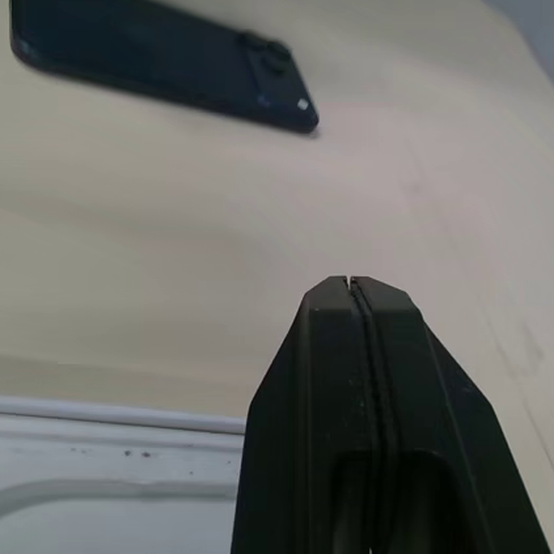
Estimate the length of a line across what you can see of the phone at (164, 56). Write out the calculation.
Physical size ≈ 16.1 cm
Opposite edges: (11, 5), (313, 106)
Apparent size = √((313 − 11)² + (106 − 5)²) = 318 px
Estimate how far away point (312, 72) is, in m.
0.36
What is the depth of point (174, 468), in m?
0.15
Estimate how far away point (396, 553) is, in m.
0.06
